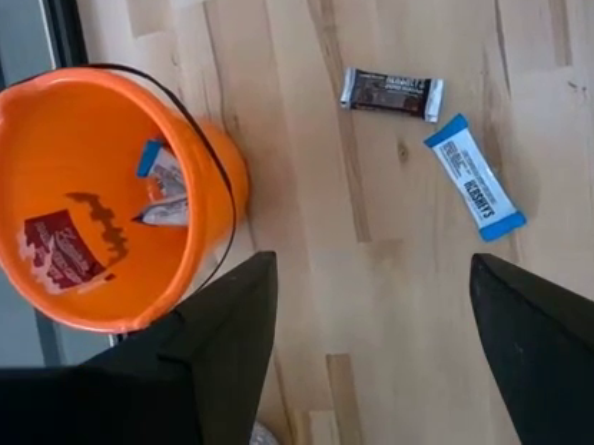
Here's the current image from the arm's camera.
The axial distance from the jaws to the orange plastic bucket at x=102, y=268 is 21 cm.
To be in line with the orange plastic bucket at x=102, y=268, the fingertips should slide 19 cm to the left.
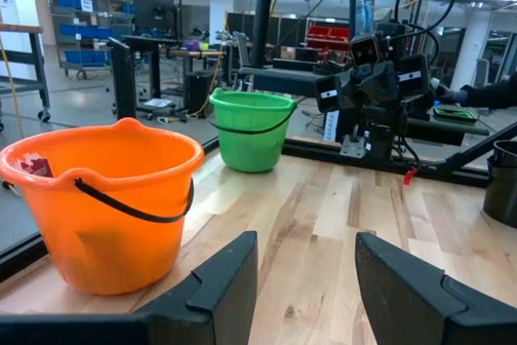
The axial distance from the jaws to the orange bucket at x=123, y=164 is 27 cm.
To be in line with the orange bucket at x=123, y=164, the fingertips should slide 19 cm to the left.
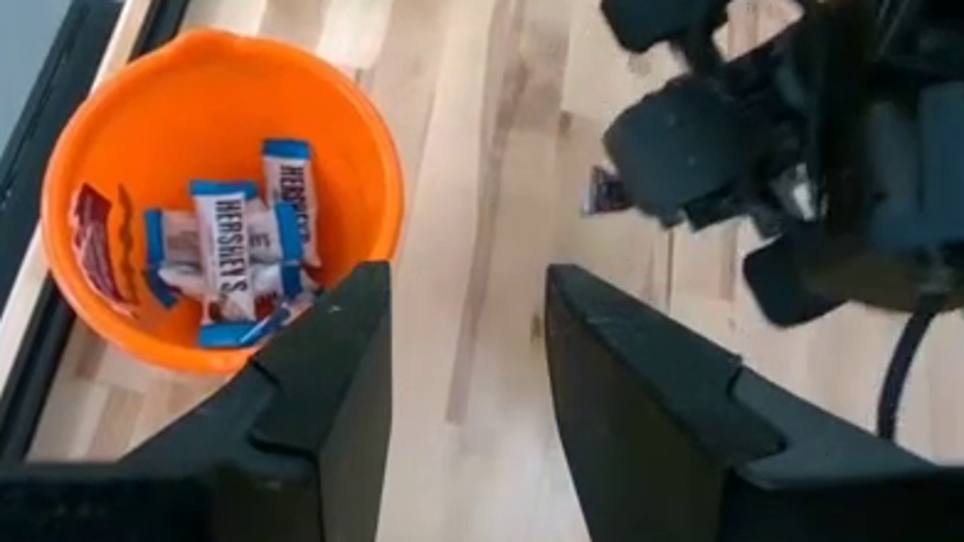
The axial distance from the jaws to the orange bucket at x=171, y=126 is 33 cm.
To be in line with the orange bucket at x=171, y=126, the fingertips should slide 14 cm to the left.
